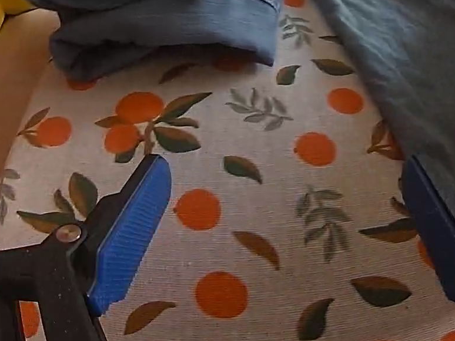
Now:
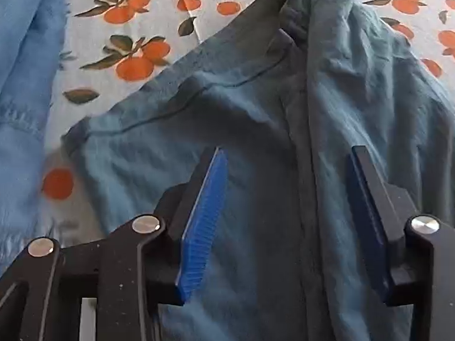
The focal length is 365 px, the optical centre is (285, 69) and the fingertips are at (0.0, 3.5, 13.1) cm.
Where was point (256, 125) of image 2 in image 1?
out of view
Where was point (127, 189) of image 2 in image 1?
[349, 10]
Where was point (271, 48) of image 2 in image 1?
out of view
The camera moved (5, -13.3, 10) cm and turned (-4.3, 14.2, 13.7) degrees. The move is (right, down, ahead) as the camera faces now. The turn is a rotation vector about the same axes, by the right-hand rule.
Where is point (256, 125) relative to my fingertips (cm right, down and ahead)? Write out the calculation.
Match in image 1: out of view, so can't triangulate
Depth by eye ≈ 20.3 cm
Right of the camera = (x − centre x) × depth ÷ focal length = (256 − 285) × 20.3 ÷ 365 = -1.6 cm
Down from the camera = (y − centre y) × depth ÷ focal length = (125 − 69) × 20.3 ÷ 365 = 3.1 cm
From the fingertips = (right, down, depth) − fingertips = (-1.6, 3.1, 20.3) − (0.0, 3.5, 13.1) = (-1.6, -0.4, 7.2) cm
Is that point where the fingertips would close? no
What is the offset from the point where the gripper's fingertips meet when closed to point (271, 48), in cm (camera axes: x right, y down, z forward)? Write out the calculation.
Match in image 1: out of view, so can't triangulate
Depth by eye ≈ 25.2 cm
Right of the camera = (x − centre x) × depth ÷ focal length = (271 − 285) × 25.2 ÷ 365 = -1.0 cm
Down from the camera = (y − centre y) × depth ÷ focal length = (48 − 69) × 25.2 ÷ 365 = -1.4 cm
From the fingertips = (right, down, depth) − fingertips = (-1.0, -1.4, 25.2) − (0.0, 3.5, 13.1) = (-1.0, -4.9, 12.1) cm
Is that point where the fingertips would close? no
